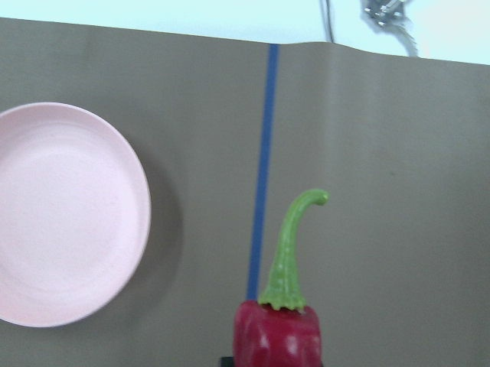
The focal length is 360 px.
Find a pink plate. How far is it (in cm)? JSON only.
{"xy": [75, 193], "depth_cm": 34.2}
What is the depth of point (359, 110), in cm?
34.1
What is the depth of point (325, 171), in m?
0.336
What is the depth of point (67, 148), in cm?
34.7
